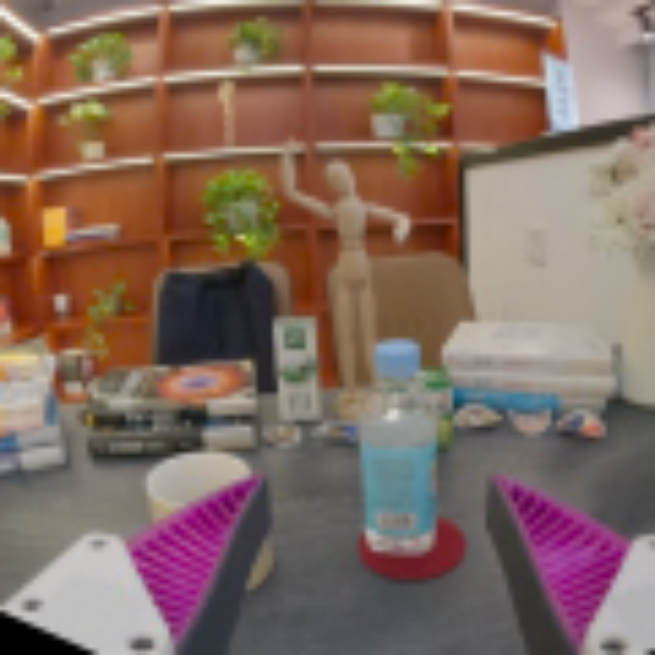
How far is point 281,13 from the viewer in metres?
2.270

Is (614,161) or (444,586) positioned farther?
(614,161)

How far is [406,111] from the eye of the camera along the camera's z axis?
232.2cm

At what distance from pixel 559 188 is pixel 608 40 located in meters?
2.383

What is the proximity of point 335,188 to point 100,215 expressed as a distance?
7.791 ft

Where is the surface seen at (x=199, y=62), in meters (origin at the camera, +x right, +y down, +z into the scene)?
(-0.751, -1.448, 2.296)

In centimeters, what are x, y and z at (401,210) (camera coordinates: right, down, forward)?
(41.0, -66.0, 260.9)

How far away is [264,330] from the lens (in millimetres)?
1126

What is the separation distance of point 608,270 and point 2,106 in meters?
2.676

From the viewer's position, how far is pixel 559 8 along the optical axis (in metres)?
2.210

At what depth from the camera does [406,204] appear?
2.605 meters

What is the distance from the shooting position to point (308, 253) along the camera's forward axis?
257.1 centimetres

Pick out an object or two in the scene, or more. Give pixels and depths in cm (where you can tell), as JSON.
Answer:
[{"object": "white cup", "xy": [193, 483], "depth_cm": 35.6}, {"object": "round red coaster", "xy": [417, 564], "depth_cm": 32.8}, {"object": "dark grey table", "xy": [373, 624], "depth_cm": 27.5}, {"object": "white box", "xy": [532, 368], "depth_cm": 56.0}, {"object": "clear plastic water bottle", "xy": [401, 455]}]

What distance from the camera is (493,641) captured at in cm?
24.1

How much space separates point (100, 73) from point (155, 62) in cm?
33.2

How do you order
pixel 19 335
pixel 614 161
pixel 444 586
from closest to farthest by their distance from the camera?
pixel 444 586
pixel 614 161
pixel 19 335

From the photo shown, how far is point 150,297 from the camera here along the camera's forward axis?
2611 millimetres
